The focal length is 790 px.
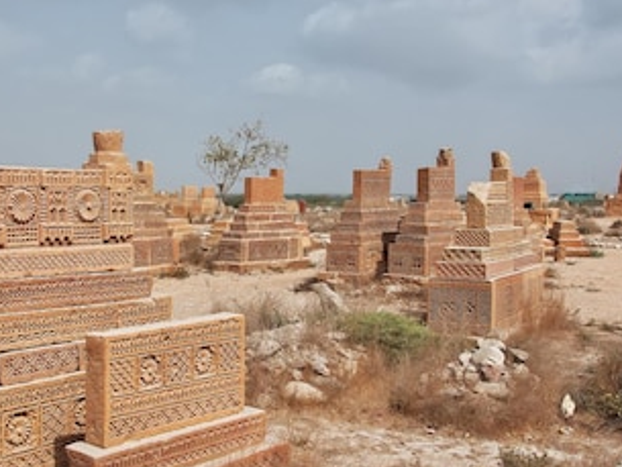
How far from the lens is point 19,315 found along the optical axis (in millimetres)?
5337

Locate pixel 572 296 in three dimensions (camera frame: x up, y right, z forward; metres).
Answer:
(-1.23, 4.96, 15.76)

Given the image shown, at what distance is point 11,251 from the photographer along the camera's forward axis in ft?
17.9

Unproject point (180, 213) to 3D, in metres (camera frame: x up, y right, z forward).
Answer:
(0.99, -6.45, 38.39)

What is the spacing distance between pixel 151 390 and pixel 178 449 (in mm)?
423

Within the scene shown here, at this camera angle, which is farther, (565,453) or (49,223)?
(565,453)

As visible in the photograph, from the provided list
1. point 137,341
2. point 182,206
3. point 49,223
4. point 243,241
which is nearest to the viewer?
point 137,341

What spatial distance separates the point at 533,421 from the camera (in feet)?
24.9

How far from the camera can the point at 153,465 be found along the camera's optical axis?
15.8 ft

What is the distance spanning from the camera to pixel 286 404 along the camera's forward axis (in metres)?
8.01

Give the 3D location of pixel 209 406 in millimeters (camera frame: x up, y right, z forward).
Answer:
(-1217, -718, 5451)

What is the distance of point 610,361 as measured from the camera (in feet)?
27.7

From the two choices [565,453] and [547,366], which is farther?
[547,366]

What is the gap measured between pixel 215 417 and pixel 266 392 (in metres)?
2.69

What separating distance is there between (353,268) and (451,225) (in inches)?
94.5

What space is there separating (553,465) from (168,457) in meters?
3.00

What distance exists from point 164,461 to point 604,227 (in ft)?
123

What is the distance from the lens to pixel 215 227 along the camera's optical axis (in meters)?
25.6

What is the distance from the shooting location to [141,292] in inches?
252

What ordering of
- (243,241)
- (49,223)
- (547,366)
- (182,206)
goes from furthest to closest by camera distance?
(182,206) → (243,241) → (547,366) → (49,223)

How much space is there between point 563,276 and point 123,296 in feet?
49.9

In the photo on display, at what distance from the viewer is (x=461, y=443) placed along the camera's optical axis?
7.12m

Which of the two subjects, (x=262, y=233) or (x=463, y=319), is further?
(x=262, y=233)
